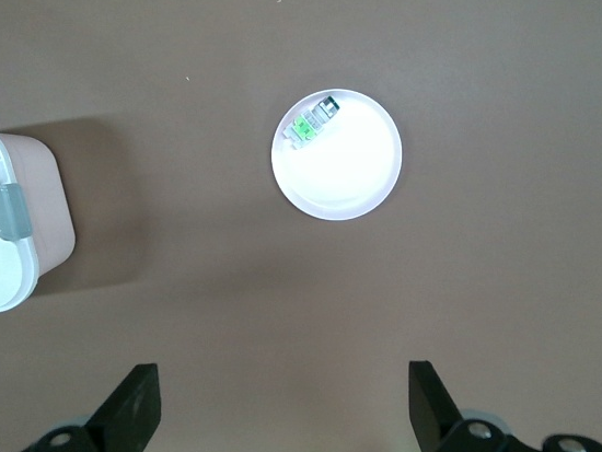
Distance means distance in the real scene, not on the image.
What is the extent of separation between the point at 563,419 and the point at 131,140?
80.2cm

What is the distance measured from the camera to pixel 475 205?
61.2cm

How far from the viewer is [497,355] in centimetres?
65.6

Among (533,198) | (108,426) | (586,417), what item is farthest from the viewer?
(586,417)

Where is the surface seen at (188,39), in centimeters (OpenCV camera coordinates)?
(-15.8, -26.2, 59.2)

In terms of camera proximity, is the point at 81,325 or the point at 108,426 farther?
the point at 81,325

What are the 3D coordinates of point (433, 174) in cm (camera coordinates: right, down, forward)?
(19.3, -7.5, 60.8)

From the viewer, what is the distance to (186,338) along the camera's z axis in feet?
2.24

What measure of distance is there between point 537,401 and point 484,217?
0.32 m

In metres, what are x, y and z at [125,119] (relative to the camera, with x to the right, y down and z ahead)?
(-0.257, -0.156, 0.620)

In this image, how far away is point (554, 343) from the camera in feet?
2.12

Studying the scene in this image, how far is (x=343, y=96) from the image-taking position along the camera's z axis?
23.02 inches

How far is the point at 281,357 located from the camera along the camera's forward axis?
0.68 meters

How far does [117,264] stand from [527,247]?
62.4 centimetres

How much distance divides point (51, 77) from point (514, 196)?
2.281 feet

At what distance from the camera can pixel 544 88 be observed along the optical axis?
57.4 cm

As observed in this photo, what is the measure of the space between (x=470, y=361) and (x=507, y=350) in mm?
60

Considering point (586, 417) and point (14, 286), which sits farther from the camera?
point (586, 417)

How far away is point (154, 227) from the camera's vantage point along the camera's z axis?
65.0 centimetres

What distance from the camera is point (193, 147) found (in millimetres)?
622

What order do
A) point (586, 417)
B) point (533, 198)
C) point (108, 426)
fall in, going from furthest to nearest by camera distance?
point (586, 417), point (533, 198), point (108, 426)

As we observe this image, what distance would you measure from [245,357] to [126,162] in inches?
13.89

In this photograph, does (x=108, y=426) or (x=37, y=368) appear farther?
(x=37, y=368)
